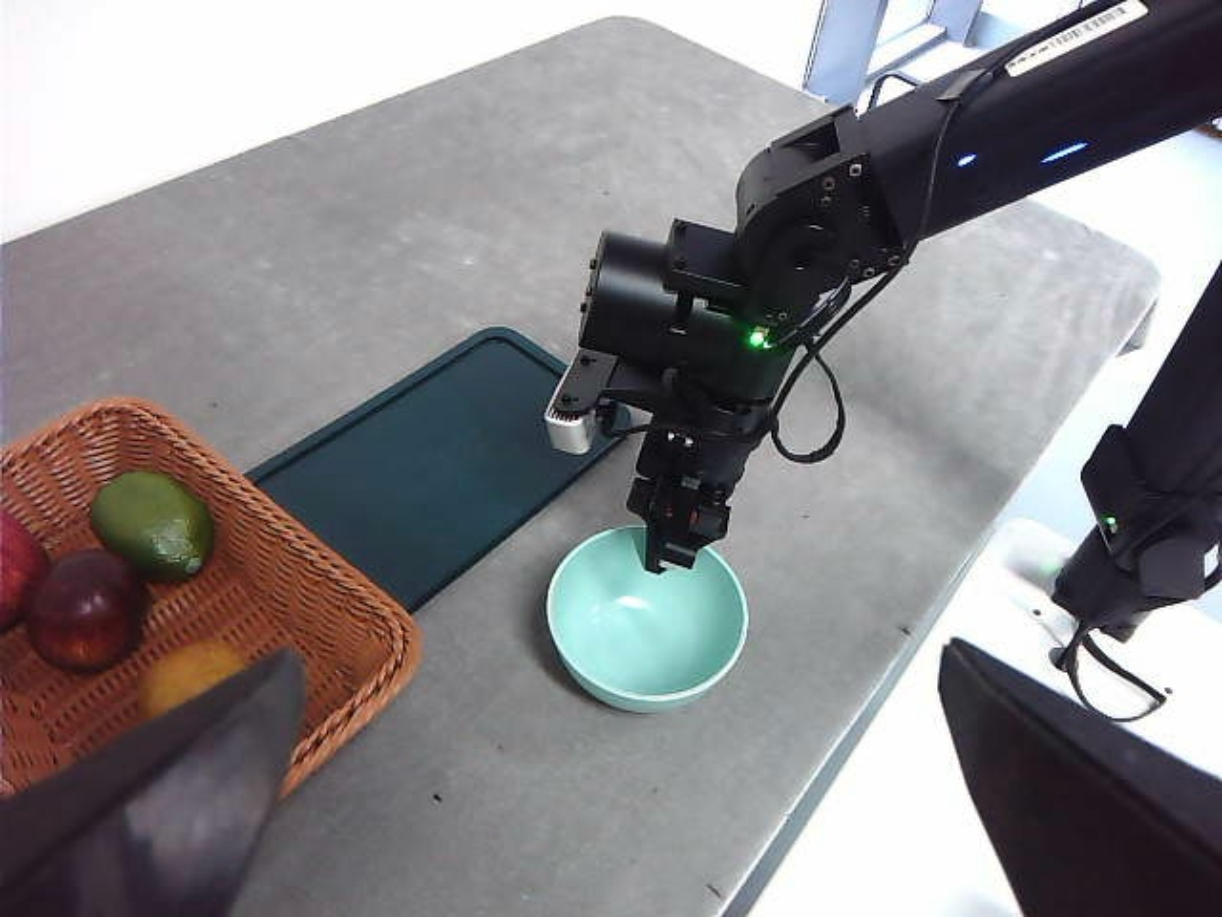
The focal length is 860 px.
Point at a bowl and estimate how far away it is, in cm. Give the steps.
Location: (648, 619)
Opposite edges: (546, 592), (741, 652)
Size in pixels = sqrt((741 - 546)^2 + (652 - 592)^2) = 204 px
Real size ≈ 12.1 cm
Depth = focal length * real size / size in pixels = 860 * 12.1 / 204 = 51.0 cm
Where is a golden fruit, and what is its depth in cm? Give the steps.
Location: (153, 526)
Opposite edges: (105, 485), (204, 561)
Size in pixels = sqrt((204 - 105)^2 + (561 - 485)^2) = 125 px
Real size ≈ 7.4 cm
Depth = focal length * real size / size in pixels = 860 * 7.4 / 125 = 50.9 cm
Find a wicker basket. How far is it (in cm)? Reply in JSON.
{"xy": [327, 595], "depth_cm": 50.3}
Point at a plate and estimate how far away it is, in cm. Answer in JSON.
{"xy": [442, 461], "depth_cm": 64.2}
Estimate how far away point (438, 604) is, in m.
0.564
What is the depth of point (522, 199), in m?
0.884
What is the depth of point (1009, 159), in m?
0.344
